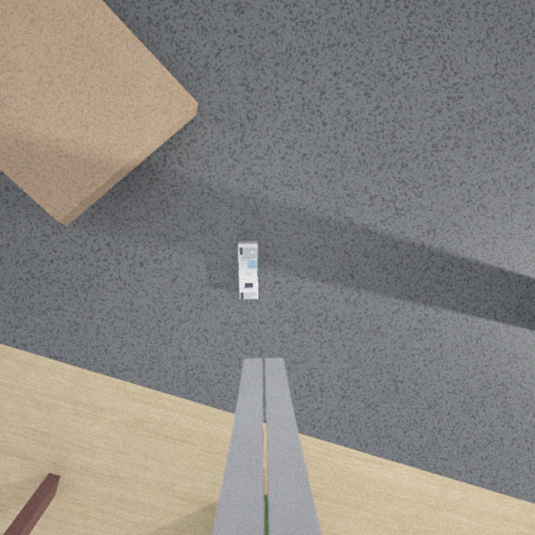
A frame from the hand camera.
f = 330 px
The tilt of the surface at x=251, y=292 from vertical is 89°.
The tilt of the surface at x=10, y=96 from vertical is 69°.
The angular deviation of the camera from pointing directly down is 13°.
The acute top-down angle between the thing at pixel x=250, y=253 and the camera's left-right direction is 90°.
